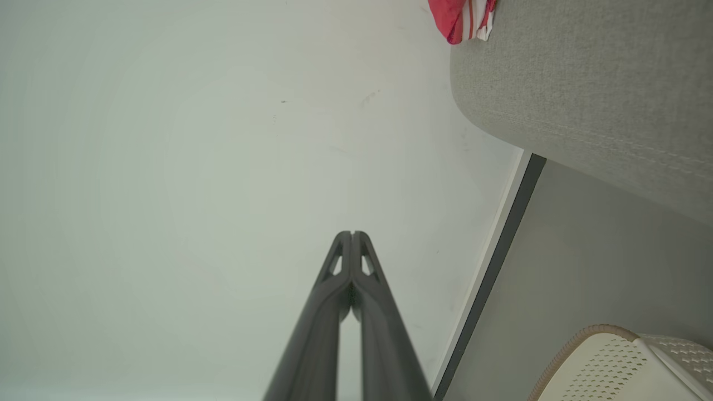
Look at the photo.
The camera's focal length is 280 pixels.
Question: Compute the depth of the spot at (208, 176) in camera coordinates. A rough figure will do.
Answer: Its depth is about 60 cm.

Question: Compute the depth of the spot at (176, 19) in camera coordinates. A rough figure will do.
Answer: Its depth is about 47 cm.

Question: Compute the depth of the spot at (303, 130) in camera coordinates. A rough figure will do.
Answer: Its depth is about 57 cm.

Question: Compute the depth of the spot at (472, 111) in camera coordinates. A rough figure will do.
Answer: Its depth is about 35 cm.

Question: Compute the depth of the spot at (498, 34) in camera coordinates. A rough figure will do.
Answer: Its depth is about 25 cm.

